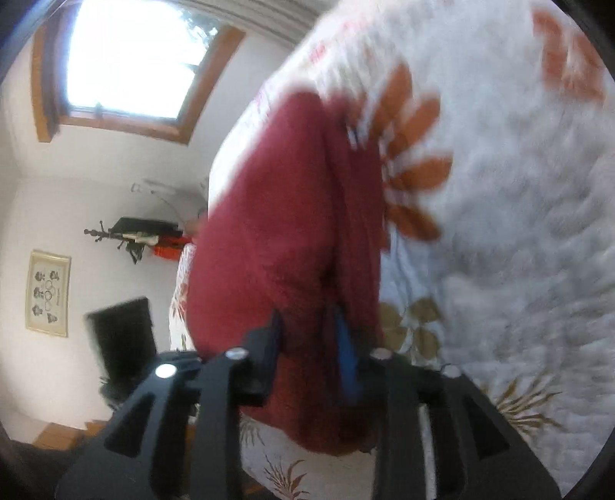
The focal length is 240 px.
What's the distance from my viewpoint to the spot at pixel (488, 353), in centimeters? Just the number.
11.4

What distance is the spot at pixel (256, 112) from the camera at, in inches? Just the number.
39.6

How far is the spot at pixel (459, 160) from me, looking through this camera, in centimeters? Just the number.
13.9

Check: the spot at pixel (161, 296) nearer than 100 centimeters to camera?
no

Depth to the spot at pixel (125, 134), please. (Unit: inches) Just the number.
65.3

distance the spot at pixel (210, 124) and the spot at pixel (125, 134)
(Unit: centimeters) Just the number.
98.9

